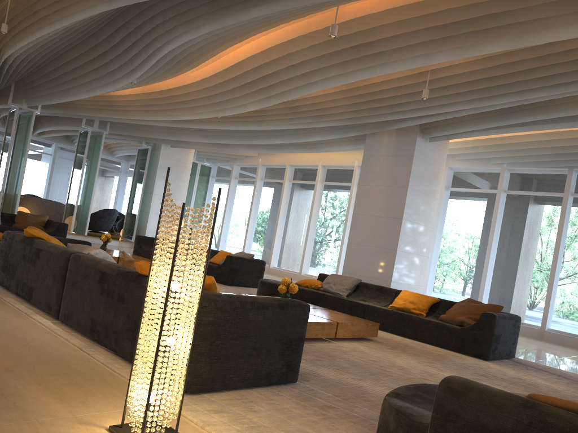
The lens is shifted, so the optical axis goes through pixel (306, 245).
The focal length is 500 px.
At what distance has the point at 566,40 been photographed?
5960 millimetres

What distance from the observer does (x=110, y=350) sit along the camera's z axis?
3.48 m

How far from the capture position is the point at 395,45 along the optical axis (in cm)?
634

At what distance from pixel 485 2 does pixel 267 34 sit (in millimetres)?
3300

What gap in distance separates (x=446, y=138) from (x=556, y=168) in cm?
258

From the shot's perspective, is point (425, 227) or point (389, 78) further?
point (425, 227)

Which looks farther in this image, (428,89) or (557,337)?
(557,337)

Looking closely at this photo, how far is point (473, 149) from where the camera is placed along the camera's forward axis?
11173mm

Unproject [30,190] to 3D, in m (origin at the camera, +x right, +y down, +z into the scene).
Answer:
(-11.42, -2.26, 20.70)

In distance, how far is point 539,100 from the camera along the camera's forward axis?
6820 mm

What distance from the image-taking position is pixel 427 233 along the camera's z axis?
10.5 meters

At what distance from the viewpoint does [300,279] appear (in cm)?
1473

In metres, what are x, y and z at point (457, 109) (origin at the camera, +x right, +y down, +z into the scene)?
(2.35, -2.12, 7.78)

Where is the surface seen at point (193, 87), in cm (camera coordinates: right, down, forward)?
(-238, -335, 1058)

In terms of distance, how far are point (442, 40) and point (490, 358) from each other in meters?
3.86

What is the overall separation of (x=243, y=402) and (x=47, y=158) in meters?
21.5

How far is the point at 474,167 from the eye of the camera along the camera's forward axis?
11483 mm

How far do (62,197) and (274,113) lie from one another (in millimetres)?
14592

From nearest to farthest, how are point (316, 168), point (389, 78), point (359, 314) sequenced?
point (359, 314), point (389, 78), point (316, 168)

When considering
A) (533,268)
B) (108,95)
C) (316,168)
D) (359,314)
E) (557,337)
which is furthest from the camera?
(316,168)

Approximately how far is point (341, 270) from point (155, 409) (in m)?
11.8

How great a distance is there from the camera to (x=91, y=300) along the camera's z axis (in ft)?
12.1

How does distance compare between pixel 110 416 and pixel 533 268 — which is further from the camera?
pixel 533 268
